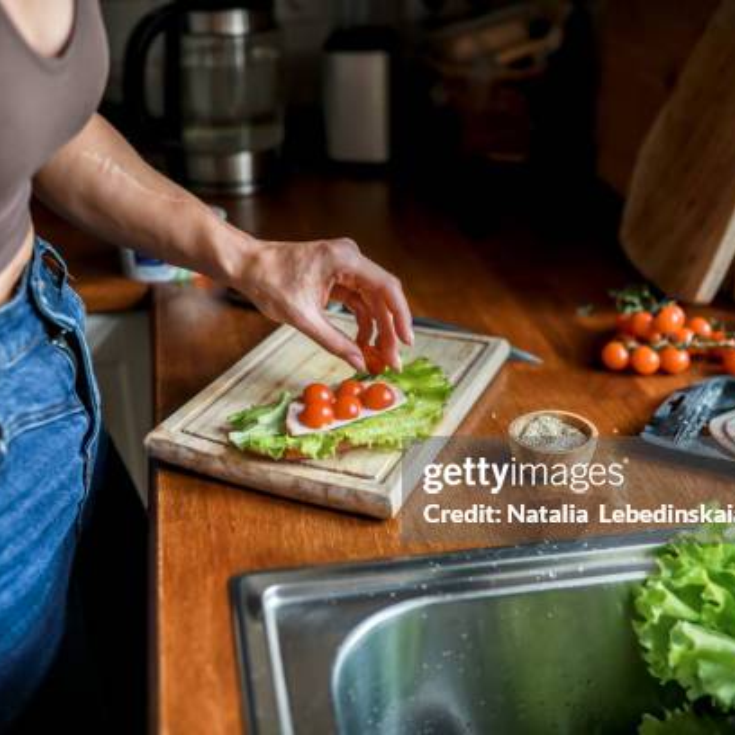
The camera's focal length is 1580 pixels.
- Work out how long the small bowl of seasoning is. Reply in plain English.
- It comes to about 6.6 cm.
- If I drew a straight line from the small bowl of seasoning at 552,438 to the wooden cutting board at 341,471, how long would it be? Reply in plain English.
- Estimated: 16.2 cm.
- What depth would a depth sensor at the camera report for the small bowl of seasoning? Reply in plain English.
- Roughly 119.0 cm.
